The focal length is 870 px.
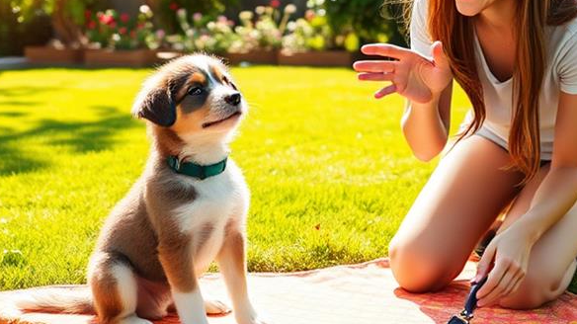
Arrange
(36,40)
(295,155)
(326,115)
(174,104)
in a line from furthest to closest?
1. (36,40)
2. (326,115)
3. (295,155)
4. (174,104)

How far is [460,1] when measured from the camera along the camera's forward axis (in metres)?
3.48

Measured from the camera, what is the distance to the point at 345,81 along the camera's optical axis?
37.1ft

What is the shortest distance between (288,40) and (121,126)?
22.5ft

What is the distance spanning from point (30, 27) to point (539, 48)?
14858 mm

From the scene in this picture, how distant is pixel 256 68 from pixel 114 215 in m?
9.97

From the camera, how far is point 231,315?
3696 mm

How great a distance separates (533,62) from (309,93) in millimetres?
6618

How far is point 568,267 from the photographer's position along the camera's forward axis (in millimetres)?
3815

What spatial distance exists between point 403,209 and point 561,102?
5.89 feet

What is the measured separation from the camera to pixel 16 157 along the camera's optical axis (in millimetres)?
6650

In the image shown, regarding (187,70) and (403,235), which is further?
(403,235)

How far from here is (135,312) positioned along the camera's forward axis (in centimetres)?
349

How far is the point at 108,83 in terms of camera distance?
11.5m

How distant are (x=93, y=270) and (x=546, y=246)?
193 centimetres

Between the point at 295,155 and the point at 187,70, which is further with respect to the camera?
the point at 295,155

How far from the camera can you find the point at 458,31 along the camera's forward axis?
3.86 meters

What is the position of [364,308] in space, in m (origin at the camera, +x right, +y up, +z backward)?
(0.33, -0.63, -3.74)

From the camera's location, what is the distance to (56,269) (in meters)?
4.17

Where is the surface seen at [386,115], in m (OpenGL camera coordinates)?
(0.98, 0.47, -8.64)

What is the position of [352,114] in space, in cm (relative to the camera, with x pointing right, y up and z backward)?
(63, 48, -864)

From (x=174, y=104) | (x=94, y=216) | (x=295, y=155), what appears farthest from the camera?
(x=295, y=155)

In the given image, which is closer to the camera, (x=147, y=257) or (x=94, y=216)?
(x=147, y=257)
